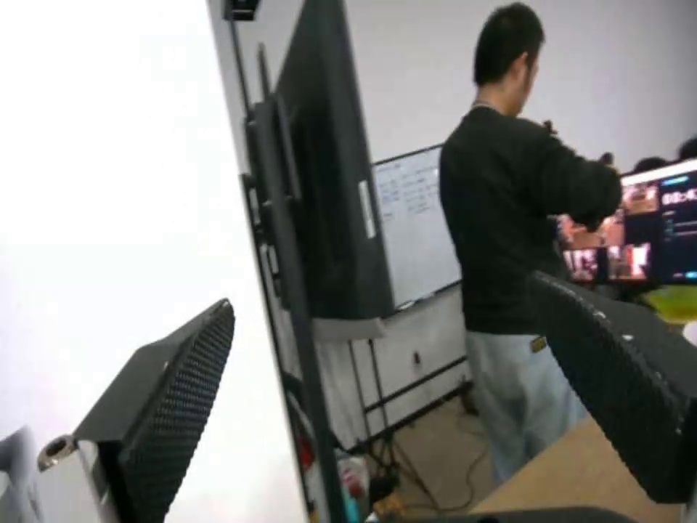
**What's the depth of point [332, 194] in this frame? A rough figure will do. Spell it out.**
Sixty-eight centimetres

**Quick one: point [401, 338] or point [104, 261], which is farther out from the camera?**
Point [401, 338]

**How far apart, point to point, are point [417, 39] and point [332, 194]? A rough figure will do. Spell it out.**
Two hundred sixty-nine centimetres

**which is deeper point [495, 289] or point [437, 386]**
Point [437, 386]

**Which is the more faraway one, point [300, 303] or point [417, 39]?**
Point [417, 39]

